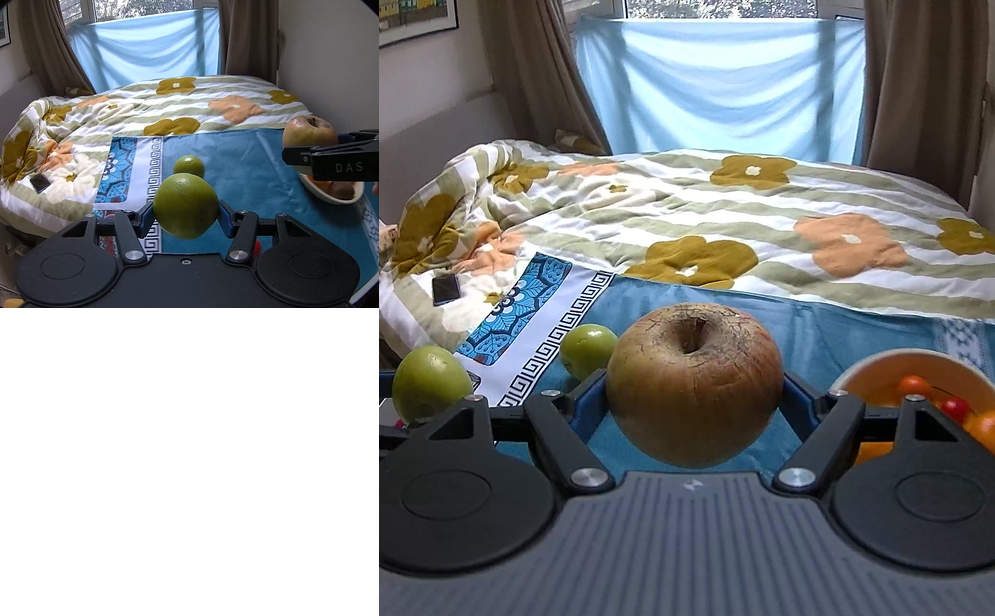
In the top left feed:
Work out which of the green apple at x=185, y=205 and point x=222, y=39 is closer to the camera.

green apple at x=185, y=205

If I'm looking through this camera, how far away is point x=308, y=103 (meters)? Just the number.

1.017

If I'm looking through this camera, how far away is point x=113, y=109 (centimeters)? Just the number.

96.5

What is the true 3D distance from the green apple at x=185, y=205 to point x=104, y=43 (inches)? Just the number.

66.4

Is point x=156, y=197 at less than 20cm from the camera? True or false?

true

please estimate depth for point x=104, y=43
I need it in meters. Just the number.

1.173

